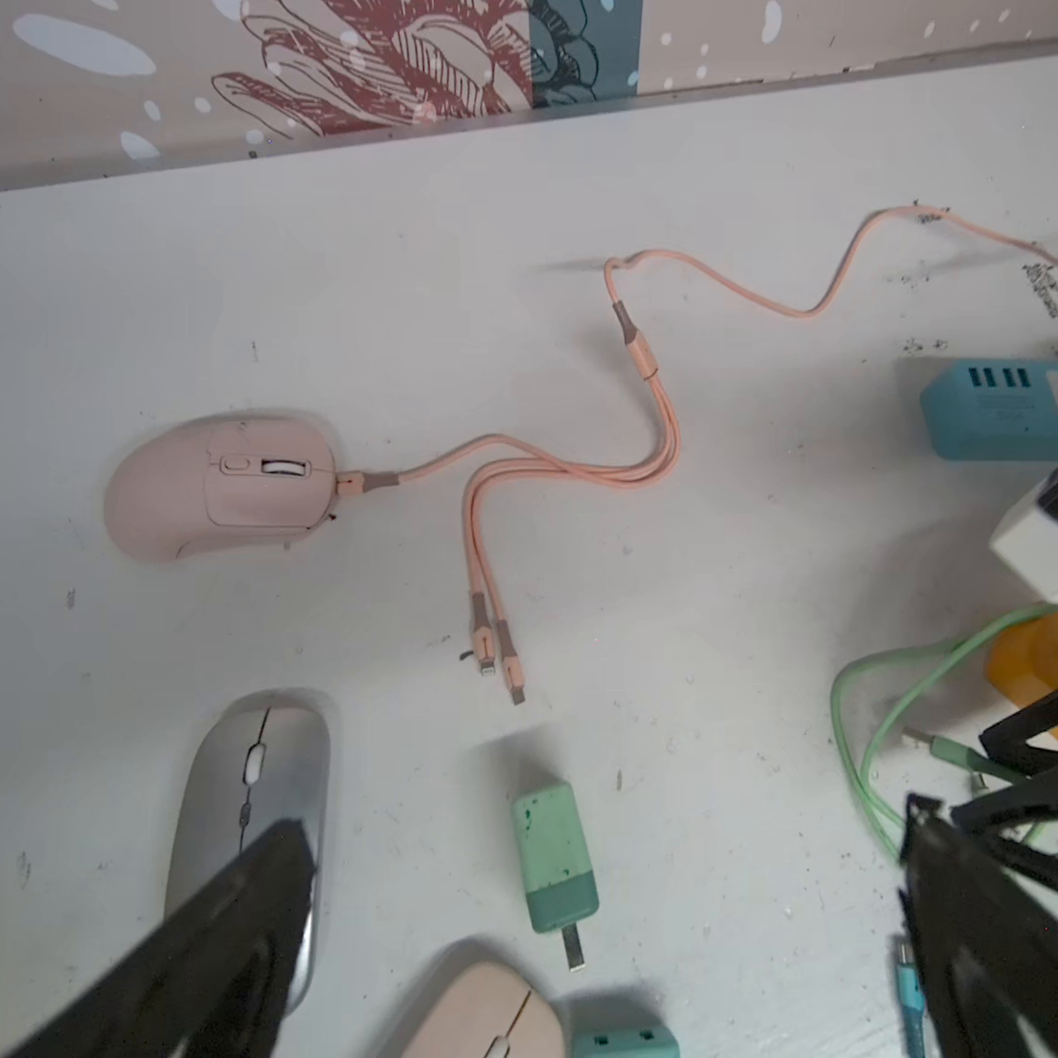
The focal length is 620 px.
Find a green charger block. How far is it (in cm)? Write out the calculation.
Pixel: (548, 822)
Endpoints: (541, 790), (576, 969)
Apparent size = sqrt((576 - 541)**2 + (969 - 790)**2) = 182 px
Real size ~ 6.9 cm
Depth = focal length * real size / apparent size = 620 * 6.9 / 182 = 23.5 cm
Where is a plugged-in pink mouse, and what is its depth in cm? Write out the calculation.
Pixel: (236, 482)
Endpoints: (208, 421), (229, 546)
Apparent size = sqrt((229 - 208)**2 + (546 - 421)**2) = 127 px
Real size ~ 5.8 cm
Depth = focal length * real size / apparent size = 620 * 5.8 / 127 = 28.3 cm
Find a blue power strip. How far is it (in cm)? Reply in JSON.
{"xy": [1001, 409], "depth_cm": 35.8}
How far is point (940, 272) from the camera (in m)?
0.438
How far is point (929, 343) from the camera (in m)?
0.412
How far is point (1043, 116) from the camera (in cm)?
52.1
